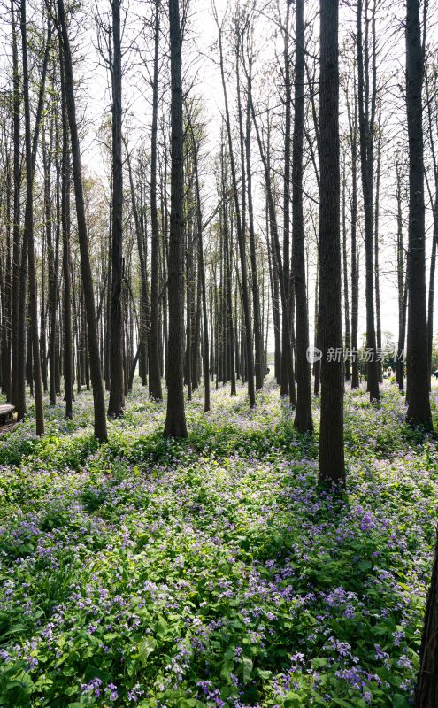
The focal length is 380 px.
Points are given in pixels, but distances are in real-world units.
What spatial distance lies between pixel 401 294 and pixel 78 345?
867 inches

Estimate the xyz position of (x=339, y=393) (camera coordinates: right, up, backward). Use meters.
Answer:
(1.94, -0.64, -6.17)

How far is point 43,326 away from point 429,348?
18.9 metres

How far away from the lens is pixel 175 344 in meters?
9.49

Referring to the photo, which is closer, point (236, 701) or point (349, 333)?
point (236, 701)

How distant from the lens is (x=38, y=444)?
923 centimetres

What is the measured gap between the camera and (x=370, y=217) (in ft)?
41.8

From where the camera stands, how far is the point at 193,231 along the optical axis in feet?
69.4

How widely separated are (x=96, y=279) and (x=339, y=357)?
25361mm

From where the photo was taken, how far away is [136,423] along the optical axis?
1165 cm

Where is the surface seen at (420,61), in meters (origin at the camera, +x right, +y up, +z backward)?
(4.83, 7.00, -9.15)

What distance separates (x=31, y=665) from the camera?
287cm

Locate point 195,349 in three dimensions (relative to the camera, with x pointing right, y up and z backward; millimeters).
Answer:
(-1454, 308, -24141)

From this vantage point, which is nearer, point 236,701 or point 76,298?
point 236,701

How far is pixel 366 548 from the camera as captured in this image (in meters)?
4.37

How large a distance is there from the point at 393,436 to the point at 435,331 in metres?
34.1

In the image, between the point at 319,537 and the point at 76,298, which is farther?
the point at 76,298

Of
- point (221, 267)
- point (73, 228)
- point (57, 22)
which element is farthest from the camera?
point (221, 267)

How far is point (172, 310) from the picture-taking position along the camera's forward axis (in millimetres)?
9391

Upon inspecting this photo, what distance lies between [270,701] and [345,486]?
156 inches

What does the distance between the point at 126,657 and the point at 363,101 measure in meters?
15.0

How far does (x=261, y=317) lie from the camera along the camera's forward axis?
37312mm

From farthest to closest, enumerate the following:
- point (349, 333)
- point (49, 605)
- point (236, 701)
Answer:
point (349, 333) → point (49, 605) → point (236, 701)
